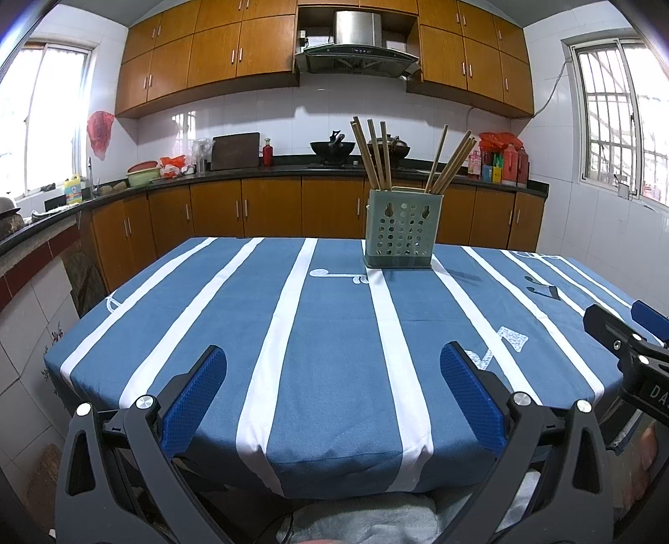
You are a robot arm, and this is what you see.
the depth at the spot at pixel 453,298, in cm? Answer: 36.8
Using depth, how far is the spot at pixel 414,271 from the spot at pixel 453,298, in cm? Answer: 10.8
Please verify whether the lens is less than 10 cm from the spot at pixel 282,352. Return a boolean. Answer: false
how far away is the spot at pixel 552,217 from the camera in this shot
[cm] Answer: 147.5
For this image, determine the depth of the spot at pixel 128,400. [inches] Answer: 6.4
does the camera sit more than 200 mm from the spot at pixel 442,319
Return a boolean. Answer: true
